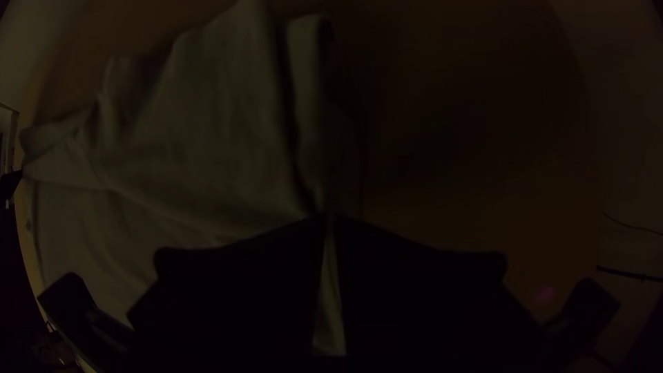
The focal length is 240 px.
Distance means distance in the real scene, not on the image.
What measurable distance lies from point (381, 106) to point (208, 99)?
0.330 ft

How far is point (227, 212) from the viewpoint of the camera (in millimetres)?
113

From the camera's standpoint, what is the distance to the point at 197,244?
113 mm

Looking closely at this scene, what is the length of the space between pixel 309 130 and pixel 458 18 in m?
0.152

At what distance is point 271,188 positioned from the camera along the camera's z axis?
0.364 ft

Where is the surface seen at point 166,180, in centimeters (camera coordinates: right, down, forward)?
(-10.0, 1.4, 12.0)

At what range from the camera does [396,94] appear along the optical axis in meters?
0.137

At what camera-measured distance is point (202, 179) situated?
11.7 centimetres

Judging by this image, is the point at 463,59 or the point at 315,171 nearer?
the point at 315,171

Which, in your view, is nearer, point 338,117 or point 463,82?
point 338,117

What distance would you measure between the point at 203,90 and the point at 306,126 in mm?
68

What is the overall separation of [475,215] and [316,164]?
10.6cm

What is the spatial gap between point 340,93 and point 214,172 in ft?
0.270

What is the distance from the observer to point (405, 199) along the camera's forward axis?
13.0 cm

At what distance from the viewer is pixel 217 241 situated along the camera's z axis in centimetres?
11.2

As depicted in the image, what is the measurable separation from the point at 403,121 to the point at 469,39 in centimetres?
9.3

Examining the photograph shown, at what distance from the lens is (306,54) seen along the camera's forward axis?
110mm

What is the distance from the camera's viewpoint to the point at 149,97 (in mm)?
123

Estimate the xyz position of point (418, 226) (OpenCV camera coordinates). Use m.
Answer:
(0.052, 0.041, 0.128)

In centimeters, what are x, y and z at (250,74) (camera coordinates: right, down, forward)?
(-4.2, -4.3, 11.4)
